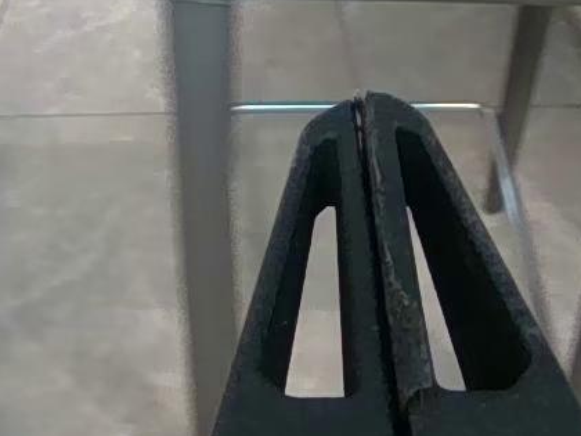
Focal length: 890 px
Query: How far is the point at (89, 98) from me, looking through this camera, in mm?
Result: 1430mm
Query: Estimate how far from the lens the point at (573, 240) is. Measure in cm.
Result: 122.4cm
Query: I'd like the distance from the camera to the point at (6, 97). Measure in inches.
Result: 56.2in
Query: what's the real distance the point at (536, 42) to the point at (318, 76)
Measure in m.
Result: 0.514m
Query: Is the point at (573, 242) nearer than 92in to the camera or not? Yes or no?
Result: Yes
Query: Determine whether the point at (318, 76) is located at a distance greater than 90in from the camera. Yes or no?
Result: No
